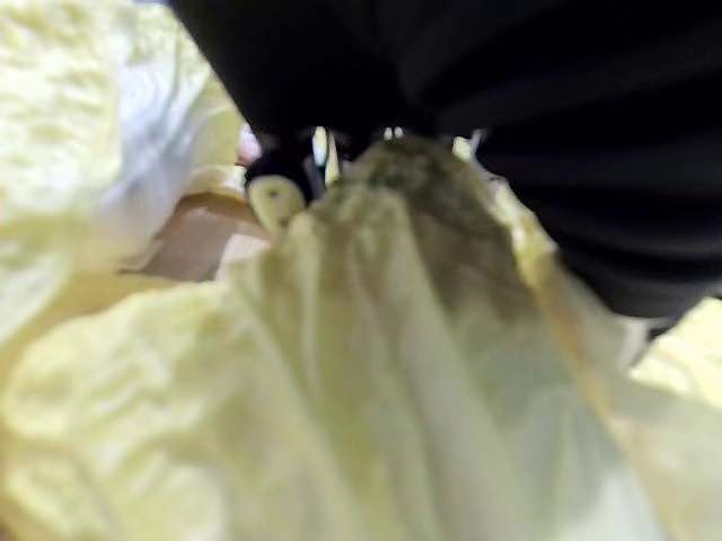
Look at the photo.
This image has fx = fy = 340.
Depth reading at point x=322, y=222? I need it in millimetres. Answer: 86 mm
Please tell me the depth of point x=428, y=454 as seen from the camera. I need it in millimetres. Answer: 72 mm
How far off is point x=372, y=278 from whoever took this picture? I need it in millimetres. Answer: 82 mm
